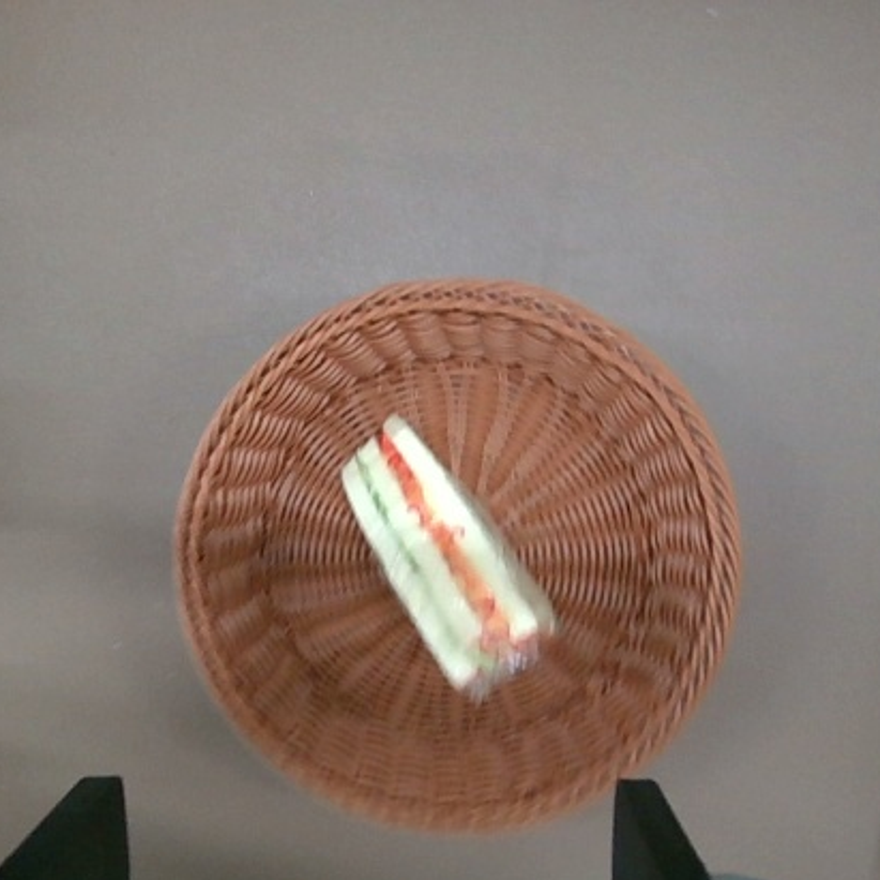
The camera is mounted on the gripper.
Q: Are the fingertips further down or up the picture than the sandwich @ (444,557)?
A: Down.
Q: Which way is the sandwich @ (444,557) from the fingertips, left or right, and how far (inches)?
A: Right 0.6 in.
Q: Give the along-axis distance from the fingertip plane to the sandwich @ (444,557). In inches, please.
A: 8.9 in.
